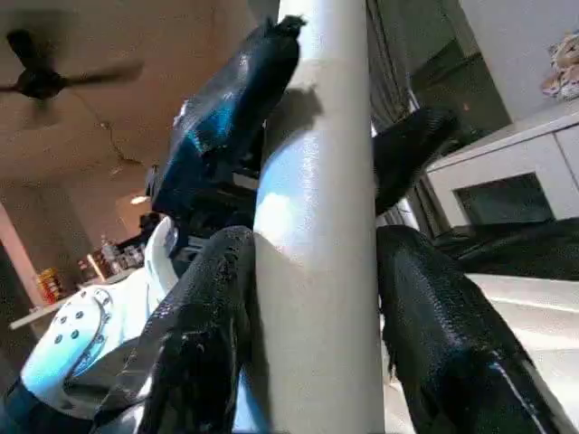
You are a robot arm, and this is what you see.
**Question:** Depth of the leg @ 317,271 from the viewer?
[a] 3.6 inches
[b] 13.7 inches
[c] 8.8 inches
[d] 5.6 inches
**Answer:** [a]

**Question:** Quick check: how far is the leg @ 317,271 from the point at 283,299?
**Answer:** 0.4 inches

**Question:** In three-dimensional space, how far apart are the point at 315,355 and the point at 352,268?
[a] 1.8 inches
[b] 0.5 inches
[c] 0.9 inches
**Answer:** [c]

**Question:** Quick one: depth of the point at 306,319?
[a] 6.9 inches
[b] 3.4 inches
**Answer:** [b]

**Question:** Depth reading at the point at 263,291?
[a] 13.6 inches
[b] 7.1 inches
[c] 3.7 inches
**Answer:** [c]

**Question:** Estimate depth: the point at 352,268.
[a] 7.2 inches
[b] 27.7 inches
[c] 3.7 inches
[d] 14.1 inches
**Answer:** [c]

**Question:** I'd like to know the distance between the point at 308,309 and the point at 306,319.
**Answer:** 0.1 inches

